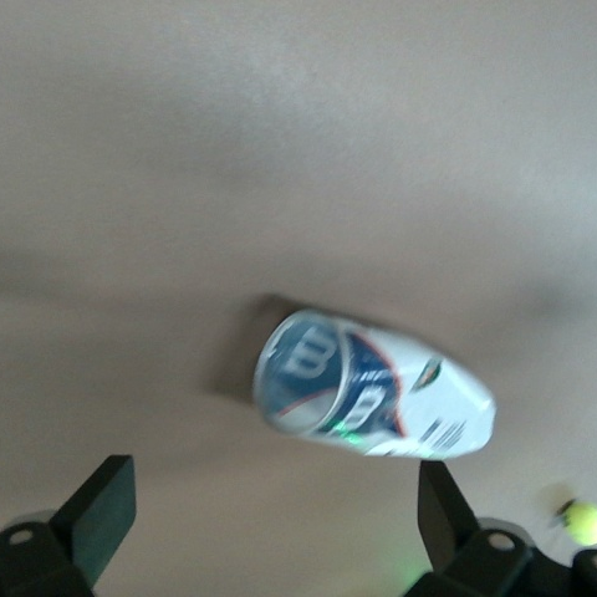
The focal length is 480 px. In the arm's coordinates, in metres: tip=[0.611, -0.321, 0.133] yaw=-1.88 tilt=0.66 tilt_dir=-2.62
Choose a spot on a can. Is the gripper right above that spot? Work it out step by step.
Can: pixel (341, 382)
Going straight down, the gripper lands at: (162, 310)
Offset right in the image ~ 0.087 m
Offset up in the image ~ -0.052 m
Image right, in the arm's axes = (cos(yaw), sin(yaw)) = (cos(-1.88), sin(-1.88)) = (-0.304, -0.953)
Image up, in the arm's axes = (-sin(yaw), cos(yaw)) = (0.953, -0.304)
Move = offset right * image right + offset up * image up = 0.087 * (-0.304, -0.953) + (-0.052) * (0.953, -0.304) = (-0.076, -0.067) m
New position = tip + move = (0.611, -0.321) + (-0.076, -0.067) = (0.535, -0.388) m
Length of the move = sqrt((-0.076)**2 + (-0.067)**2) = 0.101 m
Lined up (within 0.02 m)? 0.101 >= 0.02, so no
